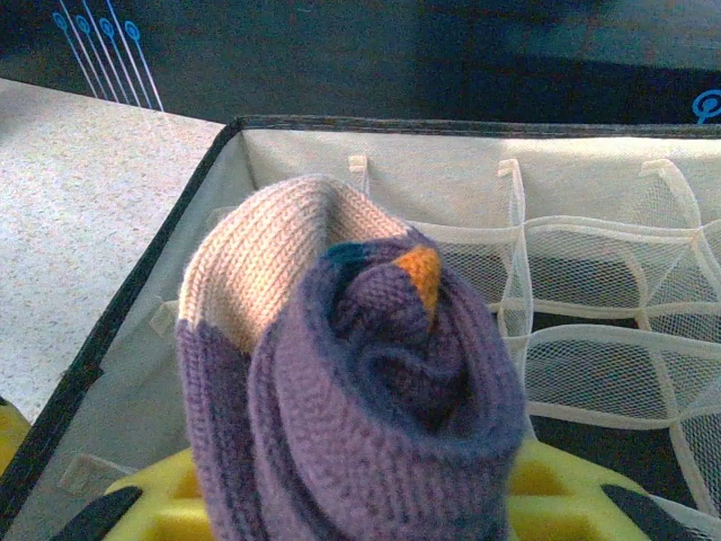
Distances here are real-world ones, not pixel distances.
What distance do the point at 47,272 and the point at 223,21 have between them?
25.6 centimetres

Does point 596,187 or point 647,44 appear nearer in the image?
point 596,187

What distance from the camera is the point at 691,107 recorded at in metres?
0.275

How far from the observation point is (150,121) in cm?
48.6

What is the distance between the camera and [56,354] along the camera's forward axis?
10.97 inches

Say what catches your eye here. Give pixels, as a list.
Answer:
- mesh-divided organizer box (451,126)
- socks (361,395)

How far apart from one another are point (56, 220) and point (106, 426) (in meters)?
0.299

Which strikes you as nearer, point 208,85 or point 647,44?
point 647,44

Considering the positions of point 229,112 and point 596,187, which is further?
point 229,112

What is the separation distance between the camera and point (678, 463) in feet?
0.676

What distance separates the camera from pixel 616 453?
0.682 ft

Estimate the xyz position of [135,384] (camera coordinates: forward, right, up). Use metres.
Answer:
(0.163, -0.084, -0.041)

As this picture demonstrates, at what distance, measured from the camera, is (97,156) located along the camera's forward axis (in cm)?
44.2

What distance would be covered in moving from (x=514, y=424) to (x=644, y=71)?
1.006ft

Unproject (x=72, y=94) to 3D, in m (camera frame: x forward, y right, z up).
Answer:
(0.551, -0.366, 0.229)

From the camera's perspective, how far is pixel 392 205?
9.81 inches

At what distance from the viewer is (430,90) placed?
344mm

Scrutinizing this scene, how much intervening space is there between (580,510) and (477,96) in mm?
325
